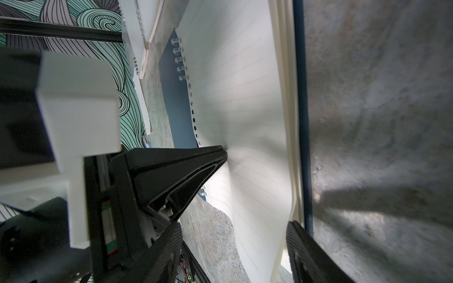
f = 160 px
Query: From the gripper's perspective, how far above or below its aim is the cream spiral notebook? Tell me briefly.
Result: Target offset 3.9 inches up.
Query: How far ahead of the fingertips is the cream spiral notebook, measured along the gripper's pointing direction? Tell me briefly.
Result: Roughly 2.6 inches.
